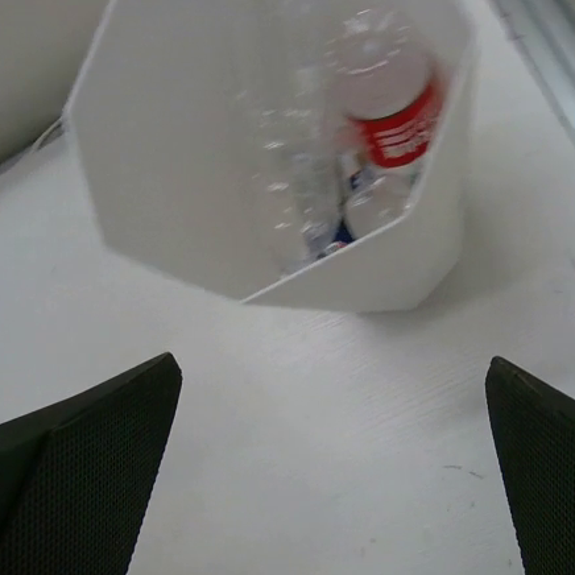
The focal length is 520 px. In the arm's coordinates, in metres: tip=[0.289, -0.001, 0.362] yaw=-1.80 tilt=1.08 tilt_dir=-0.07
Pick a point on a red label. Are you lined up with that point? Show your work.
Red label: at (397, 139)
Going straight down, the gripper lands at: (455, 386)
Gap right in the picture ~ -0.014 m
Gap up in the picture ~ 0.157 m
Picture right, in the arm's axes = (cos(yaw), sin(yaw)) = (cos(-1.80), sin(-1.80)) = (-0.227, -0.974)
Picture up, in the arm's axes = (-sin(yaw), cos(yaw)) = (0.974, -0.227)
Move = gap right * picture right + gap up * picture up = -0.014 * (-0.227, -0.974) + 0.157 * (0.974, -0.227) = (0.156, -0.022) m
Goal = tip + move = (0.289, -0.001) + (0.156, -0.022) = (0.445, -0.023) m
Distance to move = sqrt(0.156**2 + (-0.022)**2) = 0.158 m
Lined up (within 0.02 m)? 0.158 >= 0.02, so no
